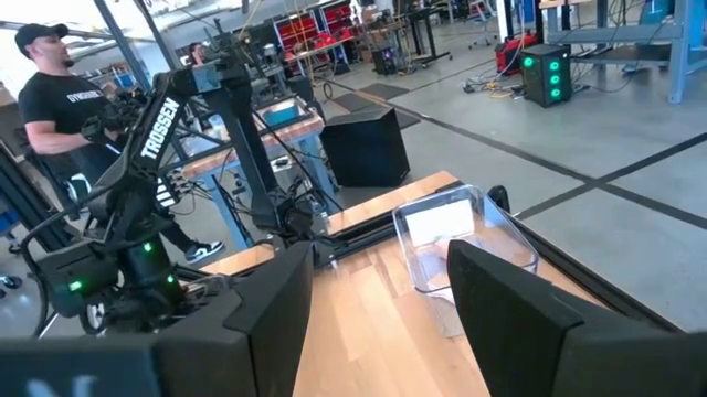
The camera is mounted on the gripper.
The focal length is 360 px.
Q1. Camera-wise, point (550, 29) or point (402, 68), which is closer?
a) point (402, 68)
b) point (550, 29)
A1. b

Q2. How much farther into the scene does point (478, 24) lie than point (410, 291)?
a) 79 ft
b) 18 ft
c) 38 ft
d) 165 ft
A2. b

Q3. If you stretched a string from point (478, 24) straight to point (285, 291), how long would it be?
a) 11 ft
b) 23 ft
c) 16 ft
d) 34 ft
A3. b

Q4. Estimate the distance between the camera and point (671, 207).
a) 3 ft
b) 17 ft
c) 10 ft
d) 6 ft
A4. d

Q5. From this vantage point, how far off is point (517, 206)?
a) 10 ft
b) 5 ft
c) 7 ft
A5. c

